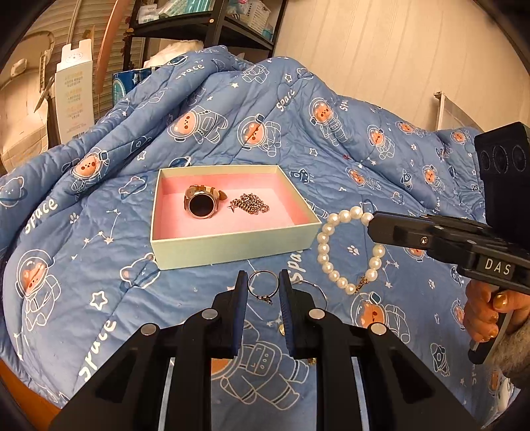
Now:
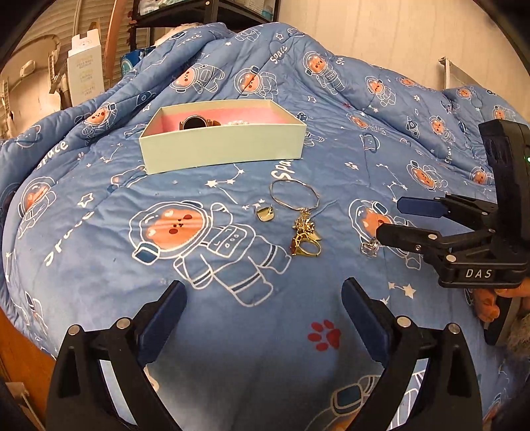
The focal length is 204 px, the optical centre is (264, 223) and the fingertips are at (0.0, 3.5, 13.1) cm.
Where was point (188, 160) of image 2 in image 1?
[202, 260]
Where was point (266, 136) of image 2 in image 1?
[282, 237]
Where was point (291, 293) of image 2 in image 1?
[311, 396]
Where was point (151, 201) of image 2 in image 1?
[175, 315]
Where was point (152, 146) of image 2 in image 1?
[165, 250]
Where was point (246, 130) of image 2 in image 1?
[260, 234]
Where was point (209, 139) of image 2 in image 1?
[223, 243]
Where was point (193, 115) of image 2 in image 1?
[200, 191]
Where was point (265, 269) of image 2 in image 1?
[292, 382]
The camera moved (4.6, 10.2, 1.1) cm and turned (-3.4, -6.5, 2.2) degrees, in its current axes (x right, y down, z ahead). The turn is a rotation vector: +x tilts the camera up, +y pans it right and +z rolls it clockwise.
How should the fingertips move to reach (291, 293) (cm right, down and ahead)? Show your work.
Match in image 1: (311, 396)
Lens distortion: too large to triangulate
Depth: about 12.3 cm
Right of the camera: about 1.7 cm
Down from the camera: about 4.5 cm
From the fingertips = (right, down, depth) - fingertips = (1.7, 4.5, 12.3) - (0.0, 3.5, 13.1) = (1.7, 1.0, -0.8) cm
Between the fingers? yes
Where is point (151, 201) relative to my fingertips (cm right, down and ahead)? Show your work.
Match in image 1: (175, 315)
Lens distortion: too large to triangulate
Depth: about 17.1 cm
Right of the camera: about -10.8 cm
Down from the camera: about -2.0 cm
From the fingertips = (right, down, depth) - fingertips = (-10.8, -2.0, 17.1) - (0.0, 3.5, 13.1) = (-10.8, -5.5, 4.0) cm
Between the fingers? no
